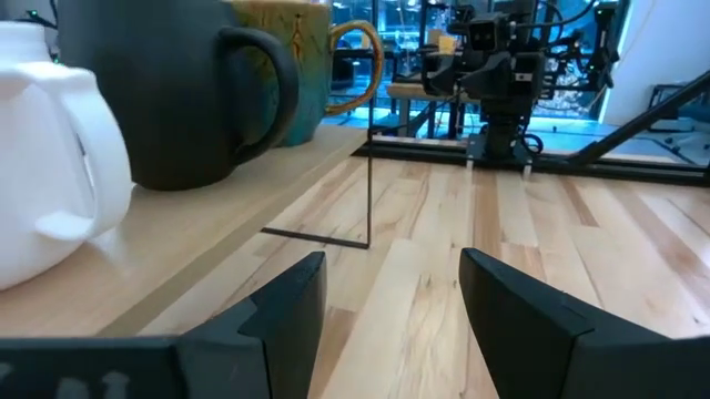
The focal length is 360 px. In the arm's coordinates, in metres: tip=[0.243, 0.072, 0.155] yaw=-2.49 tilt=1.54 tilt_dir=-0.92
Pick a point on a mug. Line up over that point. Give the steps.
Mug: pixel (294, 20)
Where the gripper would land: below the picture
Error right in the picture ~ -0.059 m
Error up in the picture ~ 0.203 m
Picture right, in the arm's axes = (cos(yaw), sin(yaw)) = (cos(-2.49), sin(-2.49)) = (-0.795, -0.606)
Picture up, in the arm's axes = (-sin(yaw), cos(yaw)) = (0.606, -0.795)
Move = error right * picture right + error up * picture up = -0.059 * (-0.795, -0.606) + 0.203 * (0.606, -0.795) = (0.170, -0.126) m
New position = tip + move = (0.243, 0.072) + (0.170, -0.126) = (0.413, -0.054) m
Distance to move = sqrt(0.170**2 + (-0.126)**2) = 0.212 m
Lined up before moving (within 0.02 m)? 0.212 >= 0.02, so no
